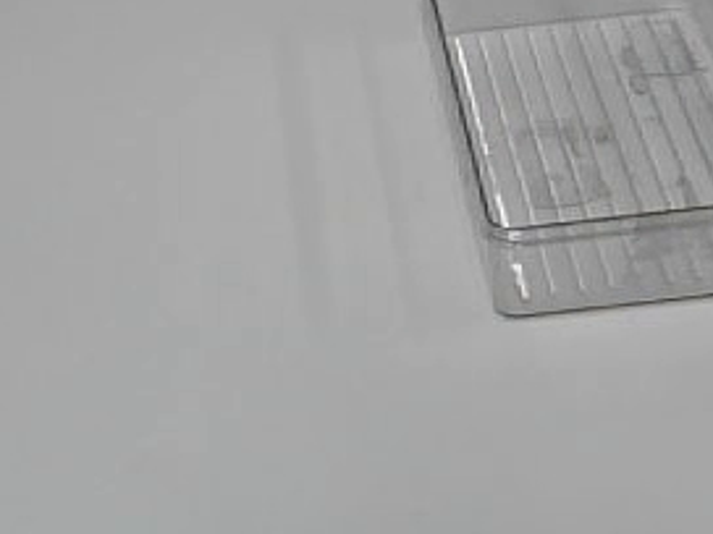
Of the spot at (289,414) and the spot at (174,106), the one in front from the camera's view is the spot at (289,414).
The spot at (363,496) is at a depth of 42.2 cm.
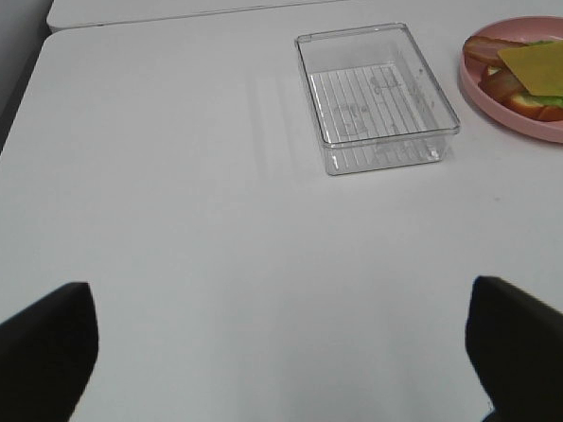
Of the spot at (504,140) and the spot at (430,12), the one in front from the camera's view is the spot at (504,140).
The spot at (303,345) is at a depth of 36.7 cm.
